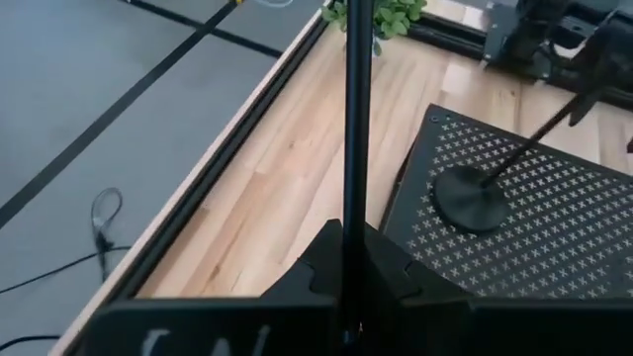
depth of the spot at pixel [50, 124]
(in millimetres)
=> ~1492 mm.
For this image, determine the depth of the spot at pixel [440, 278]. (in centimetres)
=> ~6.7 cm.
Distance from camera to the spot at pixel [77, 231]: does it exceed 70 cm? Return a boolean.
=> True
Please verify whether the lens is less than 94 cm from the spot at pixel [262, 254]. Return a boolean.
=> True
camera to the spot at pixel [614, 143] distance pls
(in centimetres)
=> ~53.3 cm.
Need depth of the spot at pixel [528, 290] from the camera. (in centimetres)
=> ~25.2 cm.
